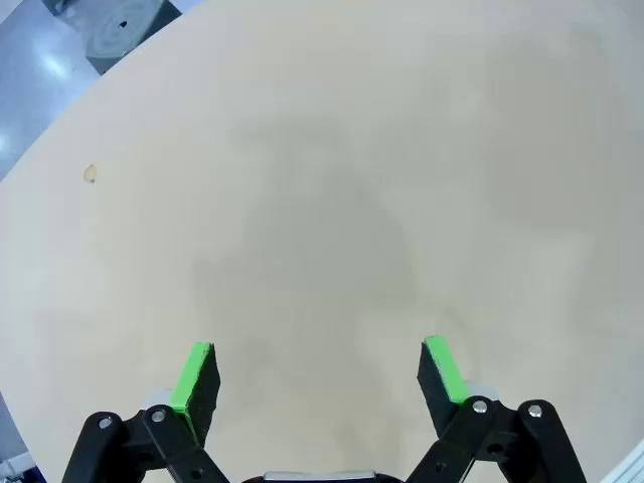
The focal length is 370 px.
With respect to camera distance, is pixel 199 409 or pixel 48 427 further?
pixel 48 427

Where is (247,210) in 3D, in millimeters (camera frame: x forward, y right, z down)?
(266, -55, -27)

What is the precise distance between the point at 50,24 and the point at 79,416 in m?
2.305

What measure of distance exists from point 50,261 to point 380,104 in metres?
0.330

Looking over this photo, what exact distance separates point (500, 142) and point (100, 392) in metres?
0.393

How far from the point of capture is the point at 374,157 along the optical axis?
26.2cm

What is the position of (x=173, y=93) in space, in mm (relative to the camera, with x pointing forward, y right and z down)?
(289, -132, -138)

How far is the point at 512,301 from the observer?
0.238 meters

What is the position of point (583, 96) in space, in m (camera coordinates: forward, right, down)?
(0.250, 0.238, -0.137)

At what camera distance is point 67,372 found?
26.7 centimetres

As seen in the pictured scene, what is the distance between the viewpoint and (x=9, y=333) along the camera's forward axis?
280mm

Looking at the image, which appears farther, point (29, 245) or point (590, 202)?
point (29, 245)

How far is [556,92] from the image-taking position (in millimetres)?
253

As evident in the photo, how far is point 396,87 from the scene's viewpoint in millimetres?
267

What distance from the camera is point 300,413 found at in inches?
9.59

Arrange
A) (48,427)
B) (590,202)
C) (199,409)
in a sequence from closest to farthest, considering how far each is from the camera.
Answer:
1. (199,409)
2. (590,202)
3. (48,427)

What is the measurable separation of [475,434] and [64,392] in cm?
34.7

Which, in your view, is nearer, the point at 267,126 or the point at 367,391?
the point at 367,391

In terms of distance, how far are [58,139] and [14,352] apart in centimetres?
23.1

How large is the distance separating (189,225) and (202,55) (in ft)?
0.527

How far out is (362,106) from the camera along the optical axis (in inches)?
10.55

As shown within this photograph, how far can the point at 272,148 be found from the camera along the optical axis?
271 mm

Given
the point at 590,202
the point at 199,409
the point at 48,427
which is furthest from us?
the point at 48,427
